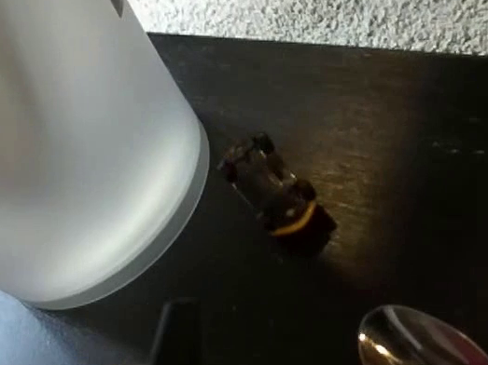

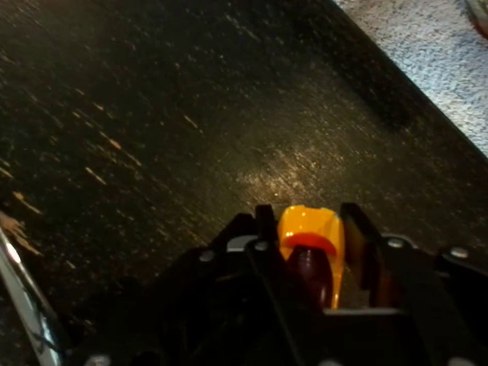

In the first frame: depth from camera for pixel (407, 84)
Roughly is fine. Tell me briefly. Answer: It's 37 centimetres away.
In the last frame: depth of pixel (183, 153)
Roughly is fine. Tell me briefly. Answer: Around 17 centimetres.
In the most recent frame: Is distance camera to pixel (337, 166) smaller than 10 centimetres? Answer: No.
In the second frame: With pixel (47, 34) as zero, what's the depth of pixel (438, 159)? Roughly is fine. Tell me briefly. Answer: By about 6 centimetres.
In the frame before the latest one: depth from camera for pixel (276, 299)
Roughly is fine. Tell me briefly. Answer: The depth is 33 centimetres.
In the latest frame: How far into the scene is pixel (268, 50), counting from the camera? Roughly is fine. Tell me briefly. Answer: Roughly 20 centimetres from the viewpoint.
